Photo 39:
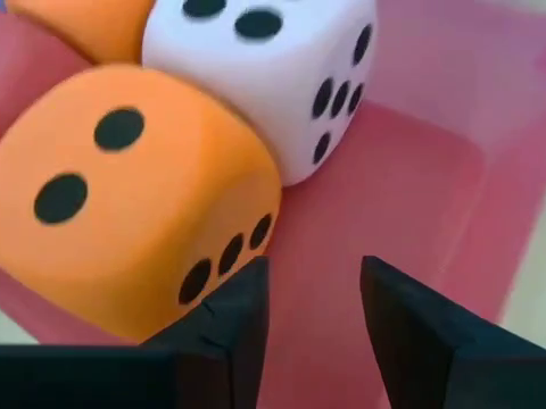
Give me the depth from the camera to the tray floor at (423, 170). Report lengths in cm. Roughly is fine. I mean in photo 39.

The depth is 19 cm.

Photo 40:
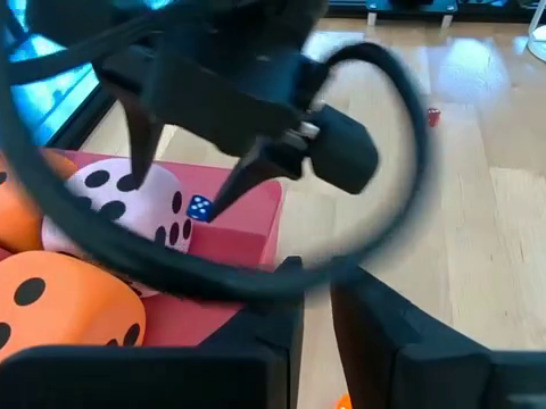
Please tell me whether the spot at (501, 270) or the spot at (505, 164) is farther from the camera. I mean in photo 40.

The farther one is the spot at (505, 164).

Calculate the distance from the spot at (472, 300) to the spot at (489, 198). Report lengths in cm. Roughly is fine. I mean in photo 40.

About 11 cm apart.

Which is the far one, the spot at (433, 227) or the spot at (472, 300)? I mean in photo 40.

The spot at (433, 227).

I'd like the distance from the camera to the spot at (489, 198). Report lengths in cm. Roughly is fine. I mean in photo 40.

Estimated at 34 cm.

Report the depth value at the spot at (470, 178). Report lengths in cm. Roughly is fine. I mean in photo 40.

Estimated at 36 cm.

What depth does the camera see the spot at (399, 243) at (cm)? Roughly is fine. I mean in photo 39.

That's 18 cm.

